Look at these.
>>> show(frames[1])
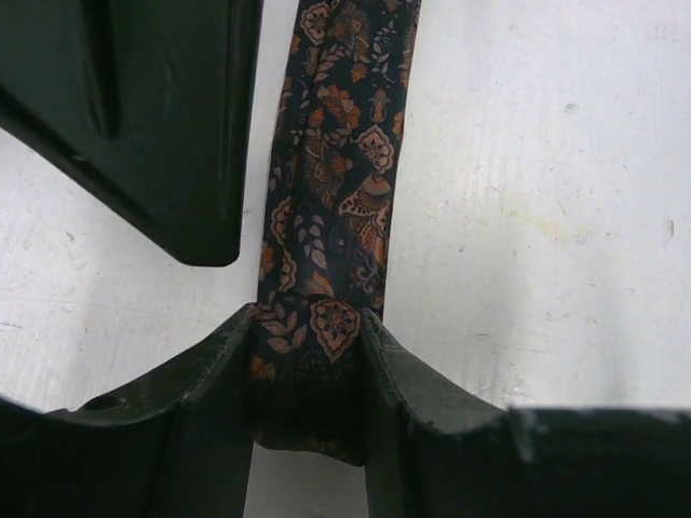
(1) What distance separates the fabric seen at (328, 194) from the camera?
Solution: About 6.3 inches.
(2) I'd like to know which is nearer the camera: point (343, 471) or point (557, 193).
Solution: Point (343, 471).
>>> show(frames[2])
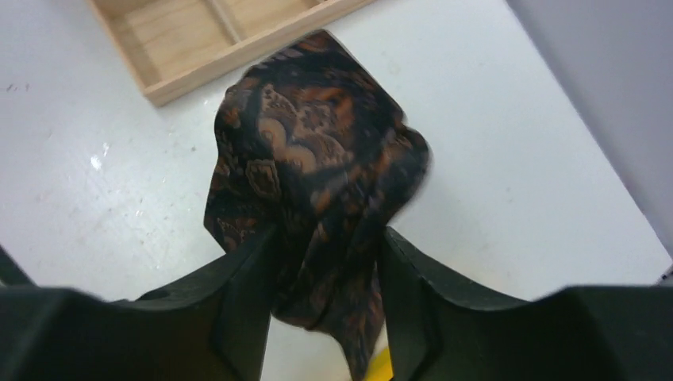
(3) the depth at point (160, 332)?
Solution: About 1.9 inches.
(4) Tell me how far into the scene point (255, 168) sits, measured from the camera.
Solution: About 5.3 inches.
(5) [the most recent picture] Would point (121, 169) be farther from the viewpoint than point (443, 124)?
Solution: No.
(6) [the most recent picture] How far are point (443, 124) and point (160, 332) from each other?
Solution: About 18.4 inches.
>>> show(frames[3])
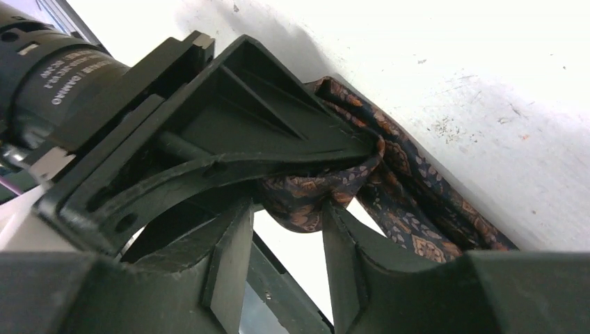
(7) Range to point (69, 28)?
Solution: About 20.3 inches.
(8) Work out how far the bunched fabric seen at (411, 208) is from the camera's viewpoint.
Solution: About 5.7 inches.
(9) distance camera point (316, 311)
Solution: About 13.3 inches.
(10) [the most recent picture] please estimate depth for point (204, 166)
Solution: About 4.1 inches.
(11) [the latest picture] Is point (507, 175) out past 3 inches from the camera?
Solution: Yes.
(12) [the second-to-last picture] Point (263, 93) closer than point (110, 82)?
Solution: Yes.
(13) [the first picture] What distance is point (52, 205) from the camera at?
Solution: About 6.5 inches.
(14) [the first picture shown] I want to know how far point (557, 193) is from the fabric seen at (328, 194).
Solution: About 3.3 inches.
